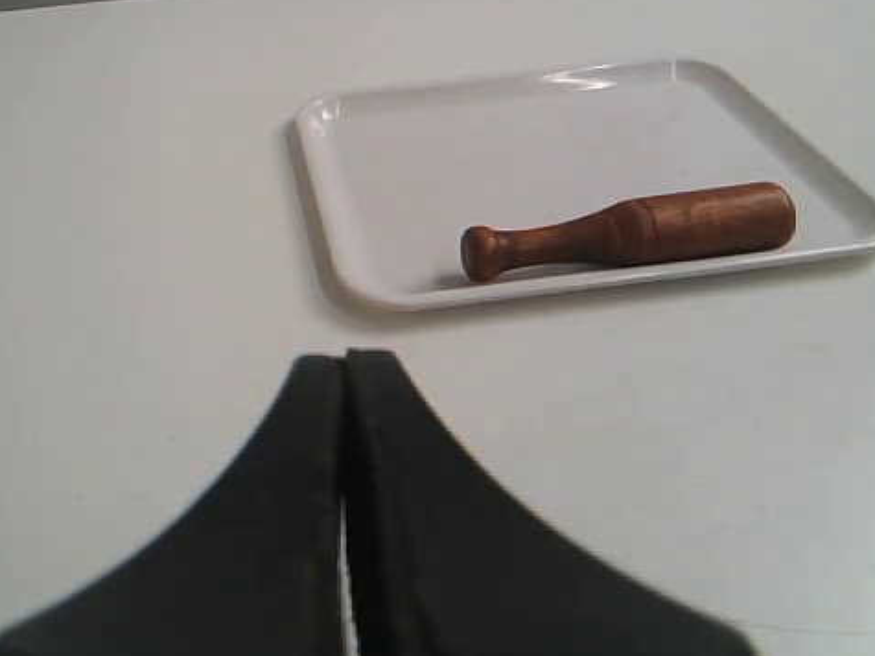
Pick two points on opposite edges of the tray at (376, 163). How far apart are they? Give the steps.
True size ≈ 25.1 cm
Edges: (317, 208), (821, 152)
Size in pixels = √((821 - 317)² + (208 - 152)²) = 507 px
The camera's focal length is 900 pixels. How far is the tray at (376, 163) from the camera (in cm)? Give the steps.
Depth = focal length × true size / size in pixels = 900 × 25.1 / 507 = 44.6 cm
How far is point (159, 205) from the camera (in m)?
0.47
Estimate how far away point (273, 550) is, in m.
0.07
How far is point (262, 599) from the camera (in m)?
0.06
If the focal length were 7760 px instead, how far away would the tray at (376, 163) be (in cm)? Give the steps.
Depth = focal length × true size / size in pixels = 7760 × 25.1 / 507 = 384.2 cm
